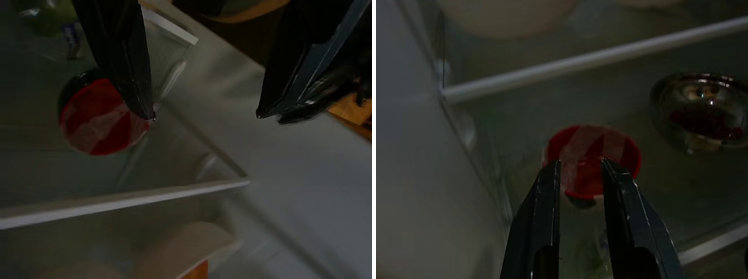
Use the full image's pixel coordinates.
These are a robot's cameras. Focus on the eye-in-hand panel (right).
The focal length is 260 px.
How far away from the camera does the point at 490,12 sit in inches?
7.83

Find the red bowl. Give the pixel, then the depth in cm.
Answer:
(593, 159), 37.3 cm

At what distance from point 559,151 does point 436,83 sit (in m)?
0.213

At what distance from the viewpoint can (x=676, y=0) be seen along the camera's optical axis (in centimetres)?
24.6

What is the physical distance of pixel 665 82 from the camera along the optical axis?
41.7 cm

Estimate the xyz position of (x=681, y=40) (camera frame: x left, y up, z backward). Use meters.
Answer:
(-0.107, 0.088, -0.224)

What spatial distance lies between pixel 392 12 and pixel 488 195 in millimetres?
201

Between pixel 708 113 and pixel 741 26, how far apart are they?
0.658 feet

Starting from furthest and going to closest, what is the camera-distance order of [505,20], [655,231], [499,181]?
1. [499,181]
2. [505,20]
3. [655,231]

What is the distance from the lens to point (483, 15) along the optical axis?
7.94 inches

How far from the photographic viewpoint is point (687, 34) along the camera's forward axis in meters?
0.225

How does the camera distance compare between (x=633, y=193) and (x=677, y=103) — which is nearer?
(x=633, y=193)

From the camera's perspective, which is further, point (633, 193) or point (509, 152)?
point (509, 152)

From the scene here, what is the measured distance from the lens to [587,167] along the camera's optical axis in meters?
0.365

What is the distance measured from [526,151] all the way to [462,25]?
0.853ft

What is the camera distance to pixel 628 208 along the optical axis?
7.5 cm

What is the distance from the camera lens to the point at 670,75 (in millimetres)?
423

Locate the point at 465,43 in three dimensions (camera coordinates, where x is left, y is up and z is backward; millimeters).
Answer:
(89, 89, -235)
